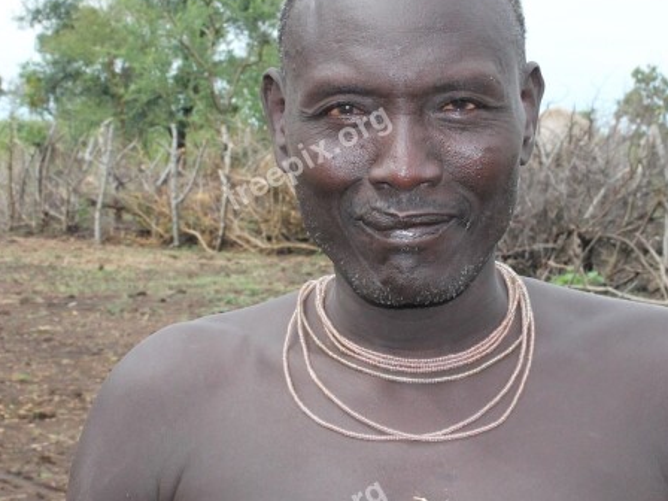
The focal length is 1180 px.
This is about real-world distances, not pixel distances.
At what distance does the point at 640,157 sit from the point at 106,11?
19758 mm

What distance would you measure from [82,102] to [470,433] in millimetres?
26253

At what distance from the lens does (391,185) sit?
1.47 meters

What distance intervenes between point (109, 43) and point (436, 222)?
2573cm

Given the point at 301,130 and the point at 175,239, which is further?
the point at 175,239

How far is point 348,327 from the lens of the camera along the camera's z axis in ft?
5.45

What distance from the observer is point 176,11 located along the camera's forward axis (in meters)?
24.5

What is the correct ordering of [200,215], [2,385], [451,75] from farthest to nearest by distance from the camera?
[200,215] → [2,385] → [451,75]

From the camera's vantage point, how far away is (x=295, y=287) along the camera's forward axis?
1125 cm

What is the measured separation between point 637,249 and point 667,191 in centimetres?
53

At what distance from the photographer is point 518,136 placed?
5.07ft

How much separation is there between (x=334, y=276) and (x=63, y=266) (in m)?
12.0

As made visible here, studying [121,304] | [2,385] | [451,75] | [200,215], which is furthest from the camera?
[200,215]

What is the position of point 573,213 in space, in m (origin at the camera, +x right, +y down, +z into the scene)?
(2.05, -0.31, 10.12)

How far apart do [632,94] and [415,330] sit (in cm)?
909

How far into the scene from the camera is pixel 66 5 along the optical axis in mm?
29256

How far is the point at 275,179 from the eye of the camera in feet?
46.8

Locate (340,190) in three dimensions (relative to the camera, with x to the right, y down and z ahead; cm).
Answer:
(1, -8, 152)

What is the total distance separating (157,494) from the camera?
1581 millimetres

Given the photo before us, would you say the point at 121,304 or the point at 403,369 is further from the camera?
the point at 121,304

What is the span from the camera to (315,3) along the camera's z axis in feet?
5.06

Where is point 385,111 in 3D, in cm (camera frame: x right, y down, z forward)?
(6, -18, 149)

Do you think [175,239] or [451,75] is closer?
[451,75]
